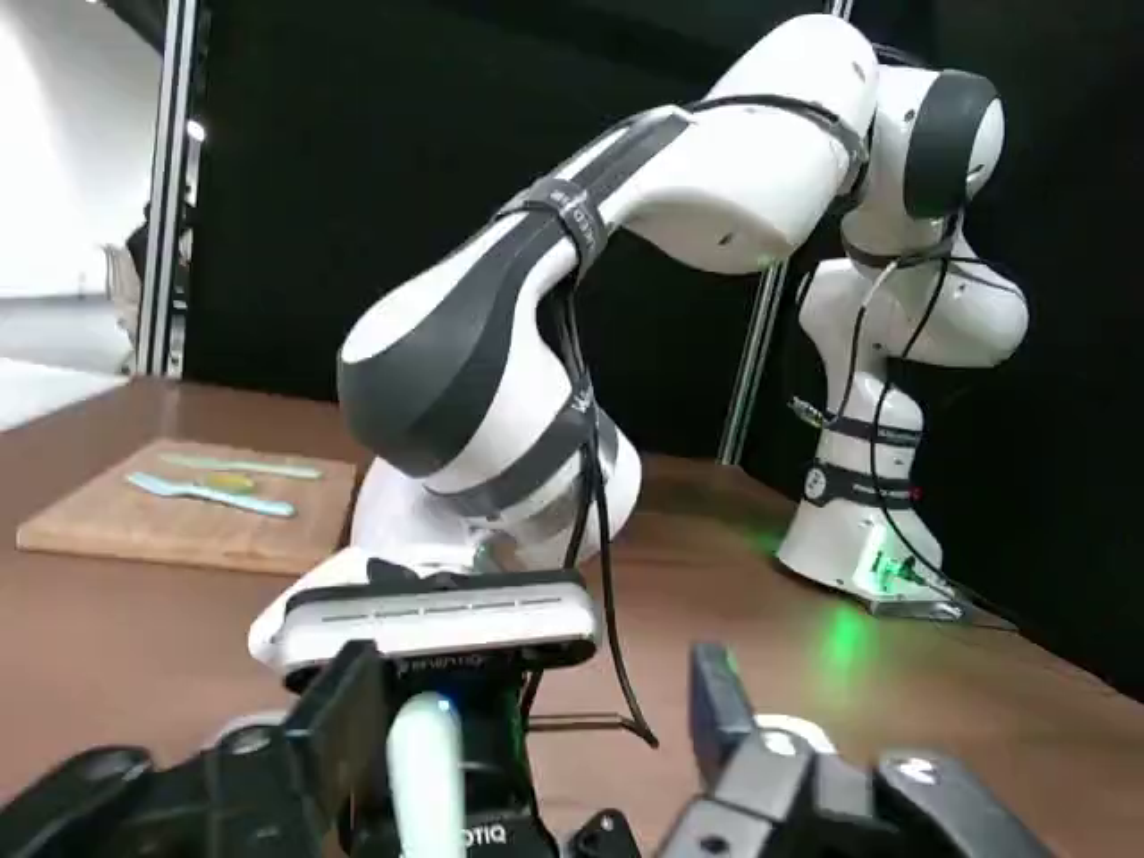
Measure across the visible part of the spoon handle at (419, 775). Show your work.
Real size ≈ 2.2 cm
Endpoints: (391, 777), (464, 774)
Size in pixels = √((464 − 391)² + (777 − 774)²) = 73 px
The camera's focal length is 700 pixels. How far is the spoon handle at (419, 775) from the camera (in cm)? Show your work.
Depth = focal length × real size ÷ size in pixels = 700 × 2.2 ÷ 73 = 21.1 cm
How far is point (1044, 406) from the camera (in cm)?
77.3
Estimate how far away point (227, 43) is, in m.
1.01
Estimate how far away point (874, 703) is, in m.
0.54
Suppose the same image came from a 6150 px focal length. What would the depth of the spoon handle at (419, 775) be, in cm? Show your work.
Depth = focal length × real size ÷ size in pixels = 6150 × 2.2 ÷ 73 = 185.3 cm
